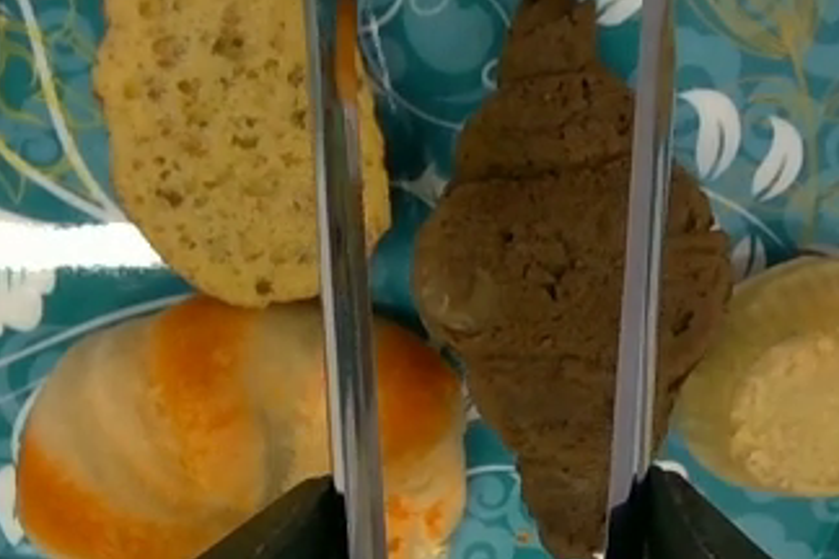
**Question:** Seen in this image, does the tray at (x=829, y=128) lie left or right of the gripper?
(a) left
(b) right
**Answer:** b

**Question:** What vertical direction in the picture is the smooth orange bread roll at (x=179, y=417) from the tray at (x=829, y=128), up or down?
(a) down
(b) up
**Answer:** a

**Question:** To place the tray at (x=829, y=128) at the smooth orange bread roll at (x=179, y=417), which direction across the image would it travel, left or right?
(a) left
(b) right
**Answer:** a

